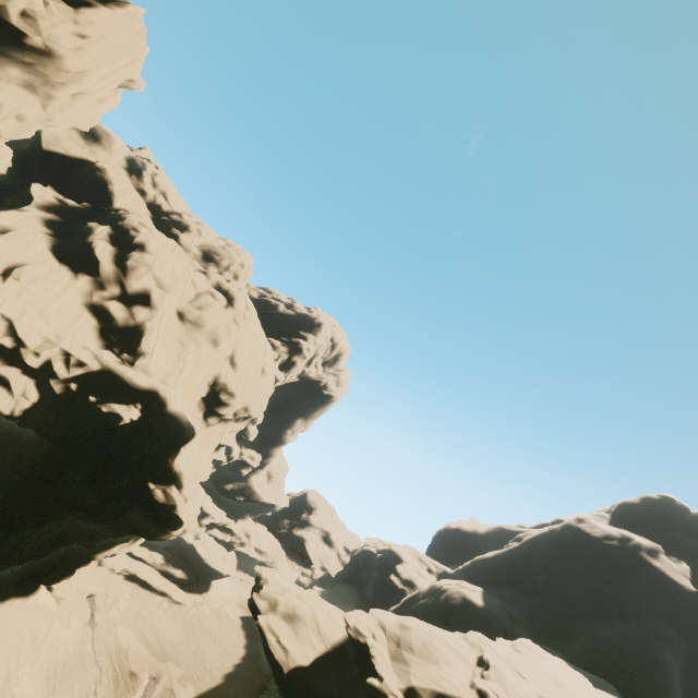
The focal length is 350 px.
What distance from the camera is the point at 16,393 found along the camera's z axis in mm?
17656

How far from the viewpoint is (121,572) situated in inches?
1652

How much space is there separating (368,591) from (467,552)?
25.8 m

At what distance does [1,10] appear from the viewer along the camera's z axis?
19.2 m

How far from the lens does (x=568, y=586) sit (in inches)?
1709

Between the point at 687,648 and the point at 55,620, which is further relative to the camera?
the point at 687,648

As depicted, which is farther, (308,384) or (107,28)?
(308,384)

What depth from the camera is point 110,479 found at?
1888 centimetres

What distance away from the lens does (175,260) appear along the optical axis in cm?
3319

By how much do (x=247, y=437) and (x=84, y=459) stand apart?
1098 inches

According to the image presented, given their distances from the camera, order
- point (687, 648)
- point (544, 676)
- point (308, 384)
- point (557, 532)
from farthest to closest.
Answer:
1. point (308, 384)
2. point (557, 532)
3. point (687, 648)
4. point (544, 676)

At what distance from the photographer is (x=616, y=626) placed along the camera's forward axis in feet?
122

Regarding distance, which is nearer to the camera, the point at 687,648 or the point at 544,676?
the point at 544,676

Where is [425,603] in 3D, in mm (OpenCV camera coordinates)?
(9129, 30236, 41438)

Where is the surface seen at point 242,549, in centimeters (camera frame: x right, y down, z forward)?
(-1943, 3657, 6378)

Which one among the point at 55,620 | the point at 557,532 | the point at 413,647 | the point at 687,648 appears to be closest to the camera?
the point at 413,647

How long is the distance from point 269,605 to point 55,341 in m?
21.0

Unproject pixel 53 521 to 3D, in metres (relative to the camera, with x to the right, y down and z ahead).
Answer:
(-16.66, 9.76, 19.70)

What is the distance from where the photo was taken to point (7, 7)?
62.9 ft

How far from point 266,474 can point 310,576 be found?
22.0m

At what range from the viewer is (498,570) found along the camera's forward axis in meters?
49.3

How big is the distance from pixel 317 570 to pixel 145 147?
76989 mm

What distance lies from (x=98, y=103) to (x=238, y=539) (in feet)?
221
